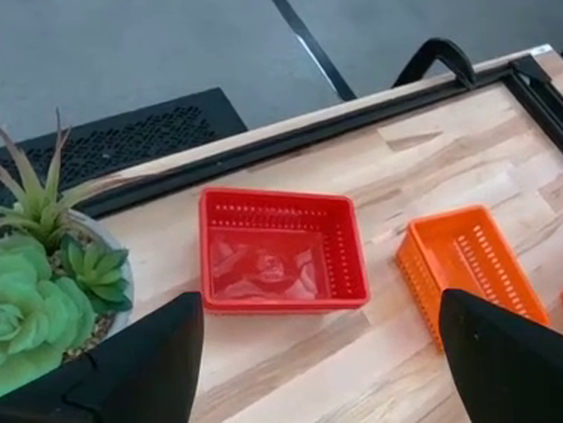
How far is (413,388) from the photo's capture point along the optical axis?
0.485 meters

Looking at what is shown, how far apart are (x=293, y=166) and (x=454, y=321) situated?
49.3 centimetres

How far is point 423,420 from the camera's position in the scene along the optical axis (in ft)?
1.544

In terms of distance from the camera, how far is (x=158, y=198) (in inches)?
19.84

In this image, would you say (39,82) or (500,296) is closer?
(500,296)

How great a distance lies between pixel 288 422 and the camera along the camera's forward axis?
1.412 ft

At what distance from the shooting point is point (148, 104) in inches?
63.26

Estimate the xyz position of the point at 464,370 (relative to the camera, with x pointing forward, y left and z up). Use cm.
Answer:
(9.3, -3.6, -3.1)

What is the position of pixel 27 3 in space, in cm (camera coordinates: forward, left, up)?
(165.2, 87.5, 71.3)

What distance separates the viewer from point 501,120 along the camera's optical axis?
76.3 cm

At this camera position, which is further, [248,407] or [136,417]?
[248,407]

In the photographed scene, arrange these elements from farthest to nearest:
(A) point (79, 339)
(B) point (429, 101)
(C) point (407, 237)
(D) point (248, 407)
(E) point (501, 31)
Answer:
(E) point (501, 31) → (B) point (429, 101) → (C) point (407, 237) → (D) point (248, 407) → (A) point (79, 339)

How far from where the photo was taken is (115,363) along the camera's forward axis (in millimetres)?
70

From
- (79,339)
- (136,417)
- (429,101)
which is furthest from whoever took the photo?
(429,101)

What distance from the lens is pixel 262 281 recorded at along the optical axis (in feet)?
1.581

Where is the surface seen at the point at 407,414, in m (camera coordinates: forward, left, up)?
(0.468, -0.125, -0.202)

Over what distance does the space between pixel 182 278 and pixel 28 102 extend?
1.262 m

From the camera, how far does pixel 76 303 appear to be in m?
0.280

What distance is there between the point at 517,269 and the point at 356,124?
0.267 meters

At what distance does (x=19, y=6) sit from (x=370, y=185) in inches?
62.41

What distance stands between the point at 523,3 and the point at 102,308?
3.214 metres

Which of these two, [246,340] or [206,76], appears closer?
[246,340]

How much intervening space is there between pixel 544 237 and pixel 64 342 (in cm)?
62.9
